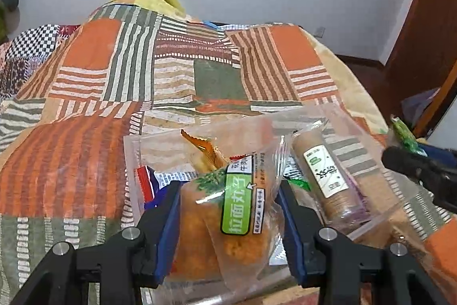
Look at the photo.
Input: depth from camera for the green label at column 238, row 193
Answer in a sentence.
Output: It's roughly 10.5cm from the lens.
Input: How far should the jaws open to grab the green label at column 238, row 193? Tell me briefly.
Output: Looks like 1.2cm.
